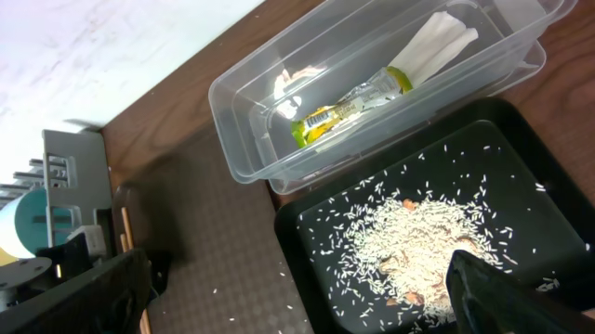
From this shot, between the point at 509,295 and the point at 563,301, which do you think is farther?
the point at 563,301

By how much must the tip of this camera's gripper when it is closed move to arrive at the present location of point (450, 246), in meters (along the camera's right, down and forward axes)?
(0.156, 0.046, 0.205)

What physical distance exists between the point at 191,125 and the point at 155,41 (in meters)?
0.139

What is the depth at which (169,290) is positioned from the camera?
453 millimetres

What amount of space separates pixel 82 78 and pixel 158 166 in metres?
0.180

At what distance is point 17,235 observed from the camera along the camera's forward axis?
44.2cm

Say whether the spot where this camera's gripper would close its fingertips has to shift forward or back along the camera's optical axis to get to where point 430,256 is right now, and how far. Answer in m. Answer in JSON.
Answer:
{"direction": "forward", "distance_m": 0.211}

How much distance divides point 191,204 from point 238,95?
7.73 inches

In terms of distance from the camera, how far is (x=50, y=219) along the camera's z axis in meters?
0.455

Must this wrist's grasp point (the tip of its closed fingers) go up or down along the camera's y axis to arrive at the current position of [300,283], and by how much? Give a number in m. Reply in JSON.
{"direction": "down", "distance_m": 0.099}

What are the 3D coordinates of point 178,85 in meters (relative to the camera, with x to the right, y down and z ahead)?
(-0.201, -0.138, 0.517)

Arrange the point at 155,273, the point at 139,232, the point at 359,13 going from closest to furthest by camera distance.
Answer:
the point at 359,13
the point at 155,273
the point at 139,232

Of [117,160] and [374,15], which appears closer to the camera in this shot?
[374,15]

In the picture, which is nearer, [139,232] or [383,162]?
[383,162]

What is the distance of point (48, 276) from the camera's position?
0.285 meters

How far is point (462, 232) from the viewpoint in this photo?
0.979 feet

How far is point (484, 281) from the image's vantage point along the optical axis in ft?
0.253

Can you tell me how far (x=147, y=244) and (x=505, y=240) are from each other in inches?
19.24

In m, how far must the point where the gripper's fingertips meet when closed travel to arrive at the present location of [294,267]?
0.267

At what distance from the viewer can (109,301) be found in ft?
0.252

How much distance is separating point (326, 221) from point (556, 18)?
27.3 centimetres

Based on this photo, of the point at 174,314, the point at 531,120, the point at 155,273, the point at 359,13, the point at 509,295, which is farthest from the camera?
the point at 174,314

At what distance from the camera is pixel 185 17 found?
0.442m

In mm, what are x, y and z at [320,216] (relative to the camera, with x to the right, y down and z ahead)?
(31, 62, 367)

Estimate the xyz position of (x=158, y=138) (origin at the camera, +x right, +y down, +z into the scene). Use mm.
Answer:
(-234, -47, 517)

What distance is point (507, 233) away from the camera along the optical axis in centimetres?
28.4

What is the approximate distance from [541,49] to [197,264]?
485 millimetres
